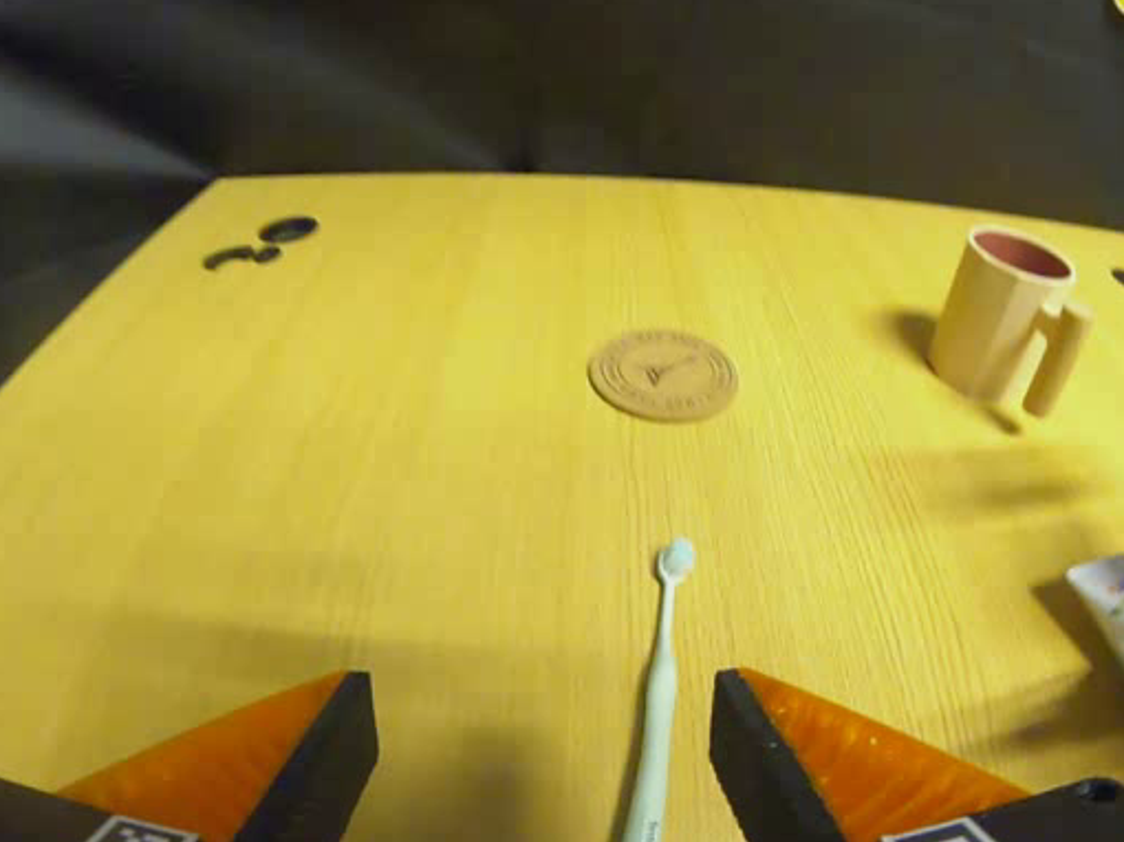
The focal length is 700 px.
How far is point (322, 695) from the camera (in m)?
0.130
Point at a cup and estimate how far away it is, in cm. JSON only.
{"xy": [1017, 327], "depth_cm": 36.1}
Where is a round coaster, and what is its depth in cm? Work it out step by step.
Location: (664, 375)
Edges: (589, 375), (737, 375)
Size in the image = 737 − 589 = 148 px
Real size ≈ 9.1 cm
Depth = focal length × real size ÷ size in the image = 700 × 9.1 ÷ 148 = 43.0 cm
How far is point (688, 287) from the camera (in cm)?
50.5
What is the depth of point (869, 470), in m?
0.349
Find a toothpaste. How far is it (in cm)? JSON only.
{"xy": [1105, 585], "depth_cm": 24.7}
